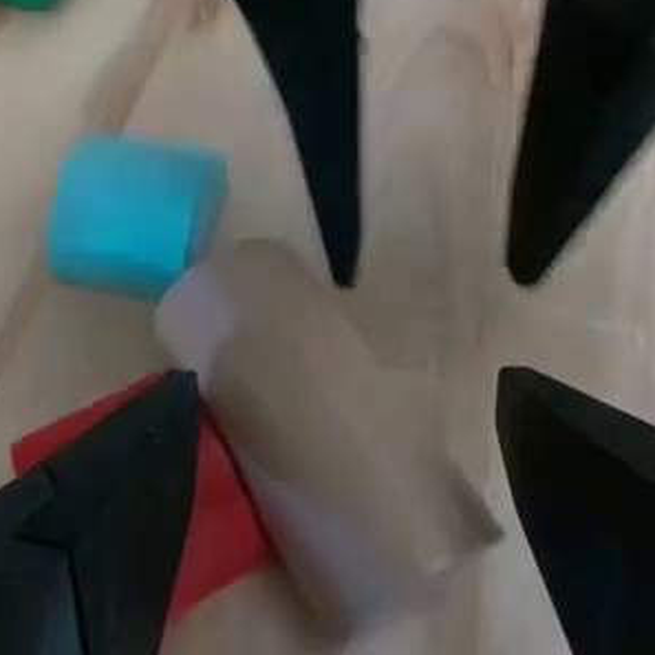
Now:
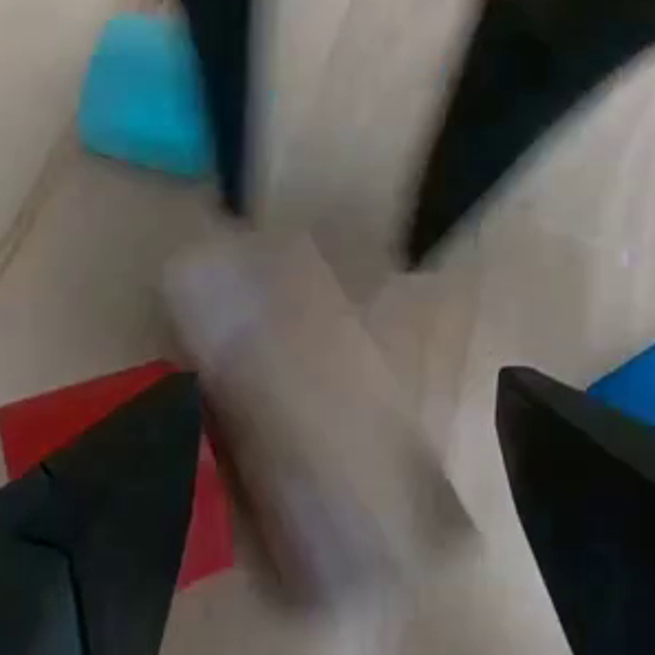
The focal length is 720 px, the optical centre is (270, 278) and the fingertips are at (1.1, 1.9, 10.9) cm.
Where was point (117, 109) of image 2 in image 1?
[88, 235]
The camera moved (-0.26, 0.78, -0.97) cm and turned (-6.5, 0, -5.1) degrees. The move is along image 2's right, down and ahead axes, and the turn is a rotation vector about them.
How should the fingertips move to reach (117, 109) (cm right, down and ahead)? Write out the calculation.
In image 1: (88, 235)
Lens distortion: small
With the camera's turn undone = (88, 235) rotated by (6.5, 0, 5.1) degrees = (94, 136)
Disparity in y = 136 - 109 = 27 px
Pixels from centre = 136 - 278 = -142 px
Depth = (focal length * move down - pixels from centre * move ahead) / disparity = (720 * 0.78 - (-142) * (-0.97)) / 27 = (561.6 - 137.74) / 27 = 423.86 / 27 = 15.7 cm
Right of the camera = (x - centre x) * depth / focal length = (117 - 270) * 15.7 / 720 = -3.3 cm
Down from the camera = (y - centre y) * depth / focal length = (109 - 278) * 15.7 / 720 = -3.7 cm
Offset = (right, down, depth) - fingertips = (-3.3, -3.7, 15.7) - (1.1, 1.9, 10.9) = (-4.4, -5.6, 4.8) cm
If I closed now, would that point be between the fingertips? no
